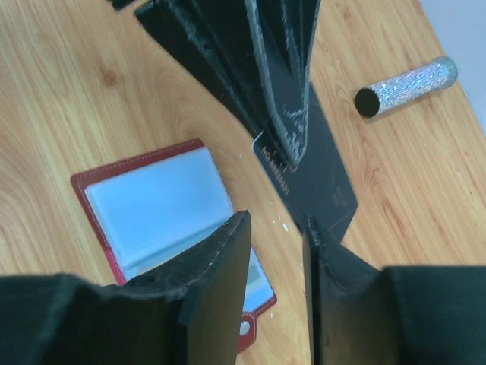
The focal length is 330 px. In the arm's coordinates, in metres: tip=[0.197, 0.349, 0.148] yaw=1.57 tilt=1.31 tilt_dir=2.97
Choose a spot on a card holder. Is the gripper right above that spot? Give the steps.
Card holder: at (153, 198)
Where the gripper would land: (275, 220)
Offset right in the picture ≈ -0.035 m
Offset up in the picture ≈ 0.039 m
Picture right, in the arm's axes = (cos(yaw), sin(yaw)) = (cos(1.57), sin(1.57)) = (0.001, 1.000)
Picture up, in the arm's axes = (-sin(yaw), cos(yaw)) = (-1.000, 0.001)
Move = offset right · picture right + offset up · picture up = -0.035 · (0.001, 1.000) + 0.039 · (-1.000, 0.001) = (-0.039, -0.035) m
Target = tip + move = (0.197, 0.349) + (-0.039, -0.035) = (0.158, 0.314) m
Distance to move = √((-0.039)² + (-0.035)²) = 0.052 m
Lined up (within 0.02 m)? 0.052 ≥ 0.02, so no
